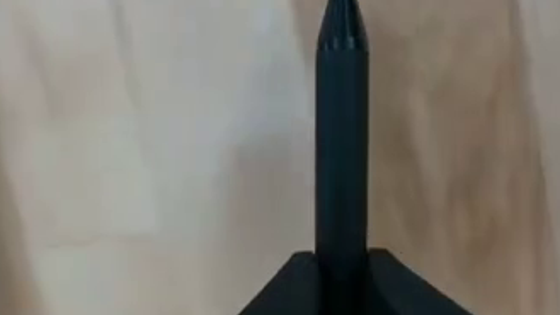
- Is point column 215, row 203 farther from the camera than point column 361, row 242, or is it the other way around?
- Point column 215, row 203
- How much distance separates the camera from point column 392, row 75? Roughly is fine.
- 12 cm
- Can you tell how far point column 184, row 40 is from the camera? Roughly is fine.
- 13 cm
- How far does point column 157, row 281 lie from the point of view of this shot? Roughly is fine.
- 14 cm
